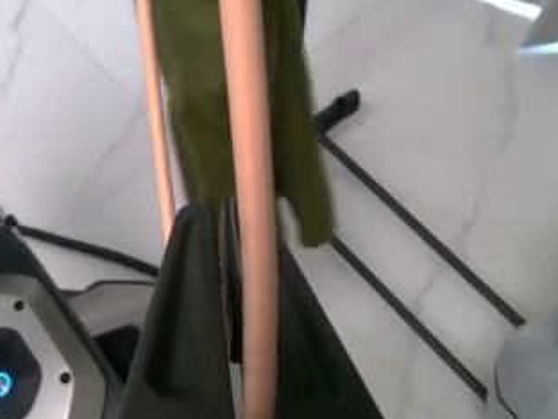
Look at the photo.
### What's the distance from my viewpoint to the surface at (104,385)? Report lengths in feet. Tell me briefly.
1.2 feet.

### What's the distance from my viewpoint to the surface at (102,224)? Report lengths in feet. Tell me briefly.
3.8 feet.

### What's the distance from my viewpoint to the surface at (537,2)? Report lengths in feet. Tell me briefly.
4.6 feet.

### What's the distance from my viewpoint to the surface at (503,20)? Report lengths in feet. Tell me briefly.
4.7 feet.

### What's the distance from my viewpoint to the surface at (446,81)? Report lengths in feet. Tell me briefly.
4.5 feet.

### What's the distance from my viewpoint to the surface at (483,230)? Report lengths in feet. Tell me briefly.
4.0 feet.

